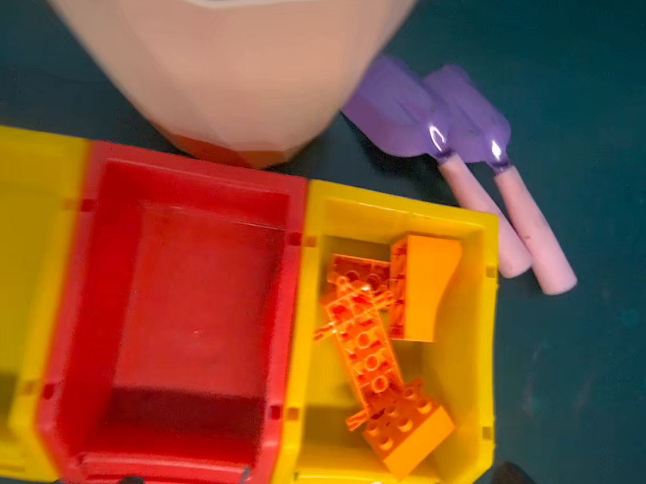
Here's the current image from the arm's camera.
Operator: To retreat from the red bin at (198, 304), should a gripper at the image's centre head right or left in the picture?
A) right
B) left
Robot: A) right
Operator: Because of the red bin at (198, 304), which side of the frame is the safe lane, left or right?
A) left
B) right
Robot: B) right
